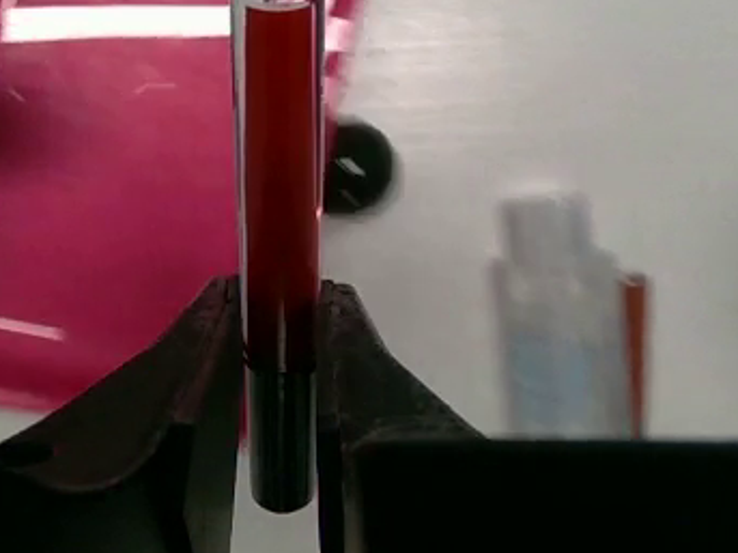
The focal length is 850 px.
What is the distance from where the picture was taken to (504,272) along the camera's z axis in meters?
0.342

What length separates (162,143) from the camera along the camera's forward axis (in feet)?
0.832

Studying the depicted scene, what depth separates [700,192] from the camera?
34.6 centimetres

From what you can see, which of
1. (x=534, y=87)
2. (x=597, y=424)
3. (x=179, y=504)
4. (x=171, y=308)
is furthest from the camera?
(x=597, y=424)

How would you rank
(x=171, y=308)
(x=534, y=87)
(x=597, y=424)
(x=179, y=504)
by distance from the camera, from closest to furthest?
(x=179, y=504) → (x=171, y=308) → (x=534, y=87) → (x=597, y=424)

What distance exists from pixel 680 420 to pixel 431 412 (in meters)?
0.297

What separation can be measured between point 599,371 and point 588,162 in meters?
0.084

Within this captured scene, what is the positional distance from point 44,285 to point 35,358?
2.2 centimetres

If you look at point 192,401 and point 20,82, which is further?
point 20,82

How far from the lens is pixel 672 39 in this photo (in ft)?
1.101

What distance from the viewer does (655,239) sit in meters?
0.346

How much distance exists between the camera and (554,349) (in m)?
0.348

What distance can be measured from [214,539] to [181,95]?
180 mm

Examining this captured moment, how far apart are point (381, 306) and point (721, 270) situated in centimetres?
13.9

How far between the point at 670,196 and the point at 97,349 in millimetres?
228

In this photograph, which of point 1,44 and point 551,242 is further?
point 551,242

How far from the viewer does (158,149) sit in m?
0.254

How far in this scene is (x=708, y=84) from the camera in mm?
340

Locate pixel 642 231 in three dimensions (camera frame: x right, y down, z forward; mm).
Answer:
(109, -19, 345)

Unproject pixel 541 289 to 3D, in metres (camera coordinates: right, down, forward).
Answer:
(0.068, 0.005, 0.344)

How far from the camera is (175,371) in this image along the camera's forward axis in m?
0.100

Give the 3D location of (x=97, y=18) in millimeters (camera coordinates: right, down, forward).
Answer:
(-81, -77, 243)

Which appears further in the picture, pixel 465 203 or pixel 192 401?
pixel 465 203
